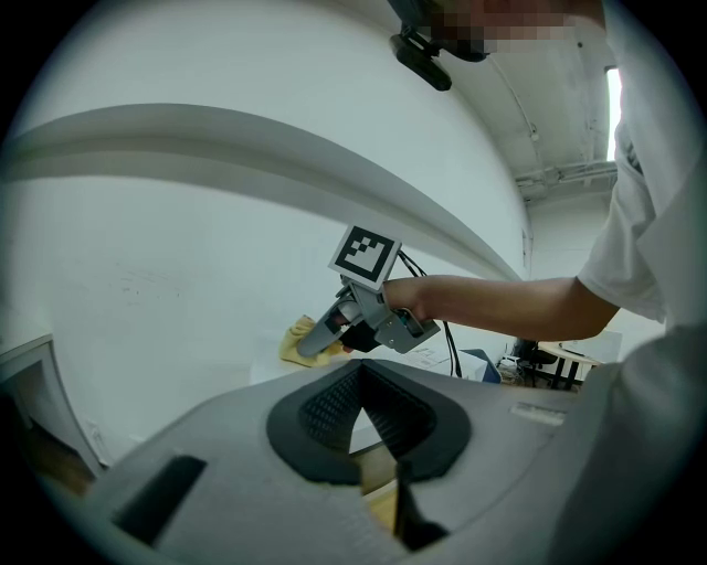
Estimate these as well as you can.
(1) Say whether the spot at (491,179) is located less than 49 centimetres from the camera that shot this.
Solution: no
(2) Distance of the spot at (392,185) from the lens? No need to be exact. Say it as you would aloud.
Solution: fifty-four centimetres
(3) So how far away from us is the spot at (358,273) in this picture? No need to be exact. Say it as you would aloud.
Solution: eighteen centimetres
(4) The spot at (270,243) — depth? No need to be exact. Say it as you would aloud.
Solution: forty-six centimetres
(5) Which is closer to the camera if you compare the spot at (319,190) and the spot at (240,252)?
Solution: the spot at (240,252)
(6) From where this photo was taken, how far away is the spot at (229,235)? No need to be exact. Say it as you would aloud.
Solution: forty centimetres
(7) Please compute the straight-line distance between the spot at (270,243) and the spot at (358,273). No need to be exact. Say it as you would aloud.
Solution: forty centimetres
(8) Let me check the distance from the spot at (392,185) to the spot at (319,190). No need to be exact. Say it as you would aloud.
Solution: twenty-six centimetres
